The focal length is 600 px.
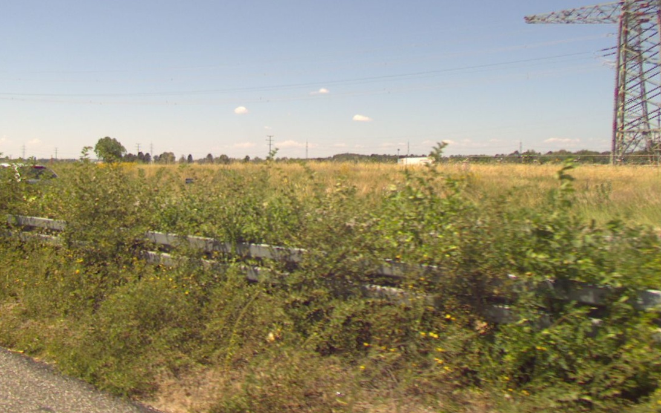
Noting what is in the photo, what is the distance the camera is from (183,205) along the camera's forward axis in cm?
560

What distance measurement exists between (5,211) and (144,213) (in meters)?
2.39

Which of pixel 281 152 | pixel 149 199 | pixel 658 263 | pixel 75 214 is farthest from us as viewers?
pixel 75 214

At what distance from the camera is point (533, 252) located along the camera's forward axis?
13.0 ft

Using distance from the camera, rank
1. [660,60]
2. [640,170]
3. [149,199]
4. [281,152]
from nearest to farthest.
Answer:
[281,152] < [149,199] < [640,170] < [660,60]

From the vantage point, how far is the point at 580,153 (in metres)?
3.66

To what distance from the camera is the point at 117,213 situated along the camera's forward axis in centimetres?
626

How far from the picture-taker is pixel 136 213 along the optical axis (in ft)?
20.5

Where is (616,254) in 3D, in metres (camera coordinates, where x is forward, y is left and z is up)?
(3.67, -1.54, -0.24)

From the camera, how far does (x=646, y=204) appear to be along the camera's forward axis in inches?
911

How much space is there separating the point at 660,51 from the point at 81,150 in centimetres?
9443

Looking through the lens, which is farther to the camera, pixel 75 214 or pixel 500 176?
pixel 500 176

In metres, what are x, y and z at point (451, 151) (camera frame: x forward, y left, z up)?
(4.14, -0.77, 0.36)

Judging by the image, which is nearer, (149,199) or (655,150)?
(149,199)

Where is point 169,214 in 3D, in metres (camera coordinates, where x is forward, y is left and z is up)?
(5.97, 1.64, -0.08)

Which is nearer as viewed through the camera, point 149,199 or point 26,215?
point 149,199

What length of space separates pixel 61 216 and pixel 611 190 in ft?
72.8

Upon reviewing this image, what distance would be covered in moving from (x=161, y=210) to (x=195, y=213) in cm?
42

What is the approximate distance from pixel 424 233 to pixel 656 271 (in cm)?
128

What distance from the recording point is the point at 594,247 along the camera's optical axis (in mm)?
3720

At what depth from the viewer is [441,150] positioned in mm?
4118

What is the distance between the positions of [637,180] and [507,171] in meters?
6.24

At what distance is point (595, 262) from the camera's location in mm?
3535
